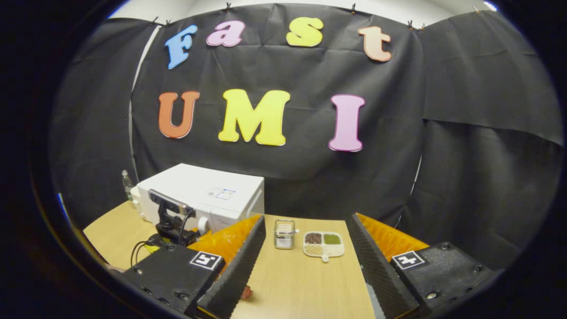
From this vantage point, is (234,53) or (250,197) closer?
(250,197)

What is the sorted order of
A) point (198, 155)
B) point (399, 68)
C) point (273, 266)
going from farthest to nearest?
1. point (198, 155)
2. point (399, 68)
3. point (273, 266)

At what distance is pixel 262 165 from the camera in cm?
88.9

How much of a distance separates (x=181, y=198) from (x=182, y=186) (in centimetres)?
8.7

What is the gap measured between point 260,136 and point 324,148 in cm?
32.8

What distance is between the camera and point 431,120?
60.2cm

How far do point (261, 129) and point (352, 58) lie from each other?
2.047 feet

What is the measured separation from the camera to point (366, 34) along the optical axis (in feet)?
1.918

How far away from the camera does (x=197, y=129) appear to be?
86.7 cm

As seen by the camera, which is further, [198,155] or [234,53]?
[198,155]

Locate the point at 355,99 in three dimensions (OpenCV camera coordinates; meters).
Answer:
(0.337, -0.321, 0.717)

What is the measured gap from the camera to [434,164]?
59.7 centimetres

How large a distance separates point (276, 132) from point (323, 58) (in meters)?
0.494

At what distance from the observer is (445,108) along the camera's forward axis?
0.491m

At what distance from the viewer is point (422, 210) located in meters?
0.664

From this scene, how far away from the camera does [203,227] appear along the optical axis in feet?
1.342

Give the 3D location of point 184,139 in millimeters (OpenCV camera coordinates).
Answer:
(-588, -122, 880)

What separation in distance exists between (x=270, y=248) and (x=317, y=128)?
643 millimetres

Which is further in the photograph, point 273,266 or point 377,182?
point 377,182

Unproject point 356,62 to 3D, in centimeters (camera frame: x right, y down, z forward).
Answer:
(34.7, -54.5, 66.0)

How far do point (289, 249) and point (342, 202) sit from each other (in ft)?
1.390

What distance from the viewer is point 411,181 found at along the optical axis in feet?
2.467

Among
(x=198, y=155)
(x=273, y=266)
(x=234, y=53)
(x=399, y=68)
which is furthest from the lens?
(x=198, y=155)
